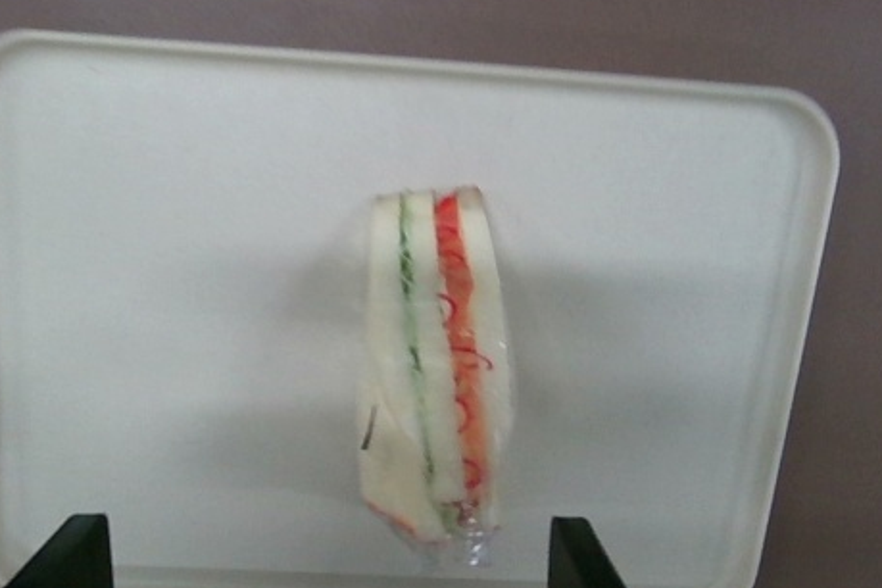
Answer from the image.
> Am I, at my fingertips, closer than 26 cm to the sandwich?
yep
